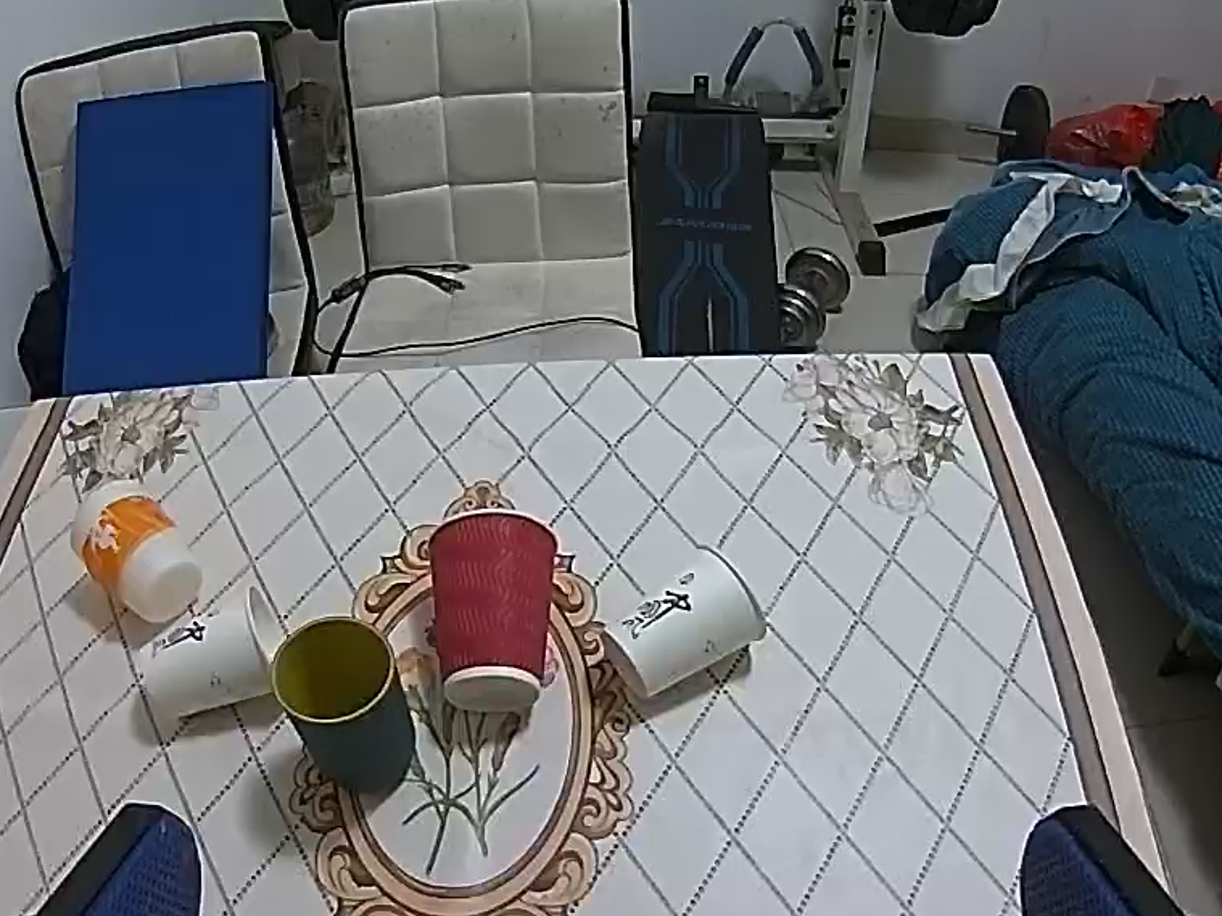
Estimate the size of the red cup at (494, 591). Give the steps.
Physical size ≈ 13.1 cm
Endpoints: (494, 509), (494, 712)
Size in the image = 712 − 509 = 203 px
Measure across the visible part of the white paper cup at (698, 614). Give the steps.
Physical size ≈ 9.7 cm
Endpoints: (616, 665), (746, 585)
Size in the image = √((746 − 616)² + (665 − 585)²) = 153 px
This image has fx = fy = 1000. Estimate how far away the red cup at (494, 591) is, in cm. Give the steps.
Depth = focal length × physical size / size in the image = 1000 × 13.1 / 203 = 64.5 cm
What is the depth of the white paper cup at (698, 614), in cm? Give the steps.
Depth = focal length × physical size / size in the image = 1000 × 9.7 / 153 = 63.4 cm
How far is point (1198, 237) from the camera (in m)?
1.585
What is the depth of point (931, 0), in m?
1.858
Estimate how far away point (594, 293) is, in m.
1.447
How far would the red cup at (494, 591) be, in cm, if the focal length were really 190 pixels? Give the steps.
Depth = focal length × physical size / size in the image = 190 × 13.1 / 203 = 12.3 cm
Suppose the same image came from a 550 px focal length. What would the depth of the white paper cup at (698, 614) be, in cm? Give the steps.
Depth = focal length × physical size / size in the image = 550 × 9.7 / 153 = 34.9 cm
